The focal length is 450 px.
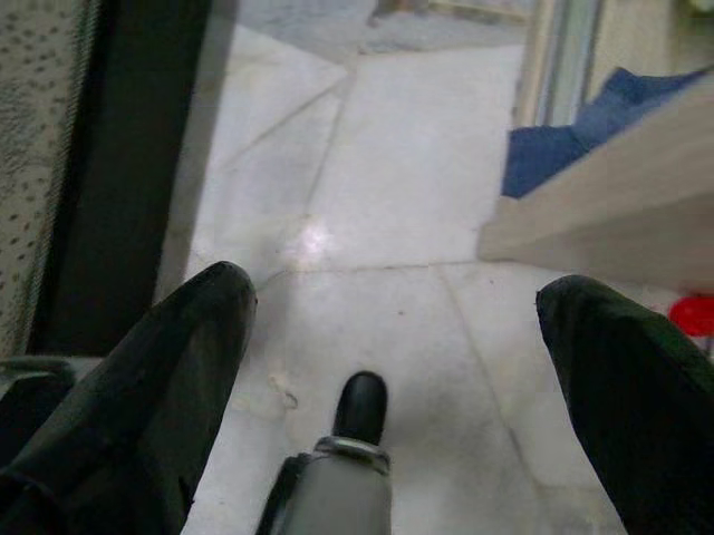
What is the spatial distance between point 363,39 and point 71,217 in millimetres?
459

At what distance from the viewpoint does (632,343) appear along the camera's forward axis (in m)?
0.070

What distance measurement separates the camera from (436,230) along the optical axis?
0.641 meters

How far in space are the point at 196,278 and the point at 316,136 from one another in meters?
0.603

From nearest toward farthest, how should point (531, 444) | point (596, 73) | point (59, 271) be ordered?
point (59, 271)
point (596, 73)
point (531, 444)

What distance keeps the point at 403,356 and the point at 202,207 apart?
14.35 inches

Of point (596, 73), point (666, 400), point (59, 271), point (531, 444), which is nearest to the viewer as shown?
point (666, 400)

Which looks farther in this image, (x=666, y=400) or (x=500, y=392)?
(x=500, y=392)

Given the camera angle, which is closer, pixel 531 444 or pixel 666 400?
pixel 666 400

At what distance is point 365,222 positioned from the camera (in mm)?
649

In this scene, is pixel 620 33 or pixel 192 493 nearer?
pixel 192 493

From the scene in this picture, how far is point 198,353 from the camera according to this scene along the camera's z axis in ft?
0.236

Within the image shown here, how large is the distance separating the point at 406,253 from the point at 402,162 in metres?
0.132

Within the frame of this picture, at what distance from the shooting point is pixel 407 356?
2.081ft

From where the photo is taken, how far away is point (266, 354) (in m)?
0.645

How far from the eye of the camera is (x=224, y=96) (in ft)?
2.212

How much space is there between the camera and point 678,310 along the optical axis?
2.030ft

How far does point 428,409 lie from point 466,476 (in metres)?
0.104

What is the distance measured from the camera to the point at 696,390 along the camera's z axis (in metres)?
0.061

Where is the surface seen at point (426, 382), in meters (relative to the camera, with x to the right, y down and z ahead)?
(0.095, 0.165, 0.631)

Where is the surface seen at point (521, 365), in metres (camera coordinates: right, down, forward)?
(0.224, 0.138, 0.620)

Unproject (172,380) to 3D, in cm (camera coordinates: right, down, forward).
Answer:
(-2.6, 1.6, 6.4)

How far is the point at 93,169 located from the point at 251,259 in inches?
9.25
